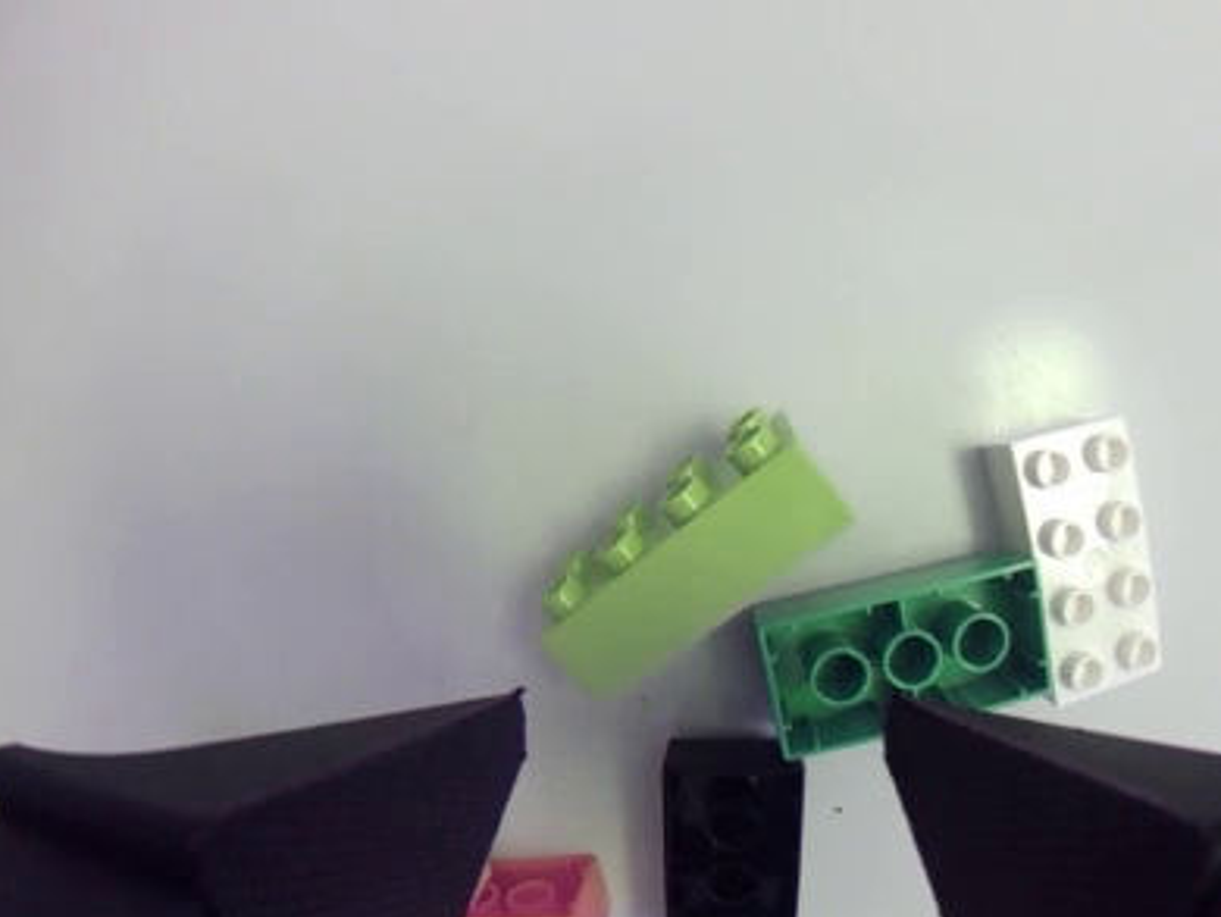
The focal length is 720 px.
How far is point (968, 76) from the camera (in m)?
0.155
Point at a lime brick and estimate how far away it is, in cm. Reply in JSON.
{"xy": [696, 552], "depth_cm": 13.8}
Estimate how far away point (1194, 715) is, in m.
0.168
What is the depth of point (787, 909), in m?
0.151
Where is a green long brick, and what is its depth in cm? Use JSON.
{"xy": [915, 652], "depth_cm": 15.1}
